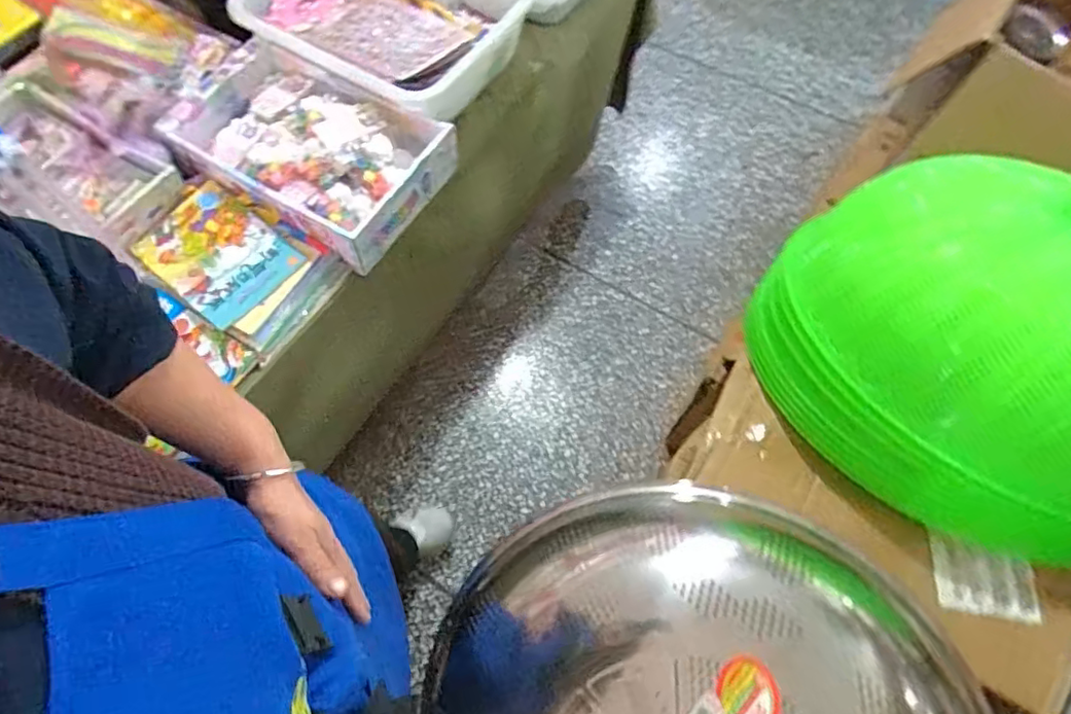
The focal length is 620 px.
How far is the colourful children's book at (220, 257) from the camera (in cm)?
94.9
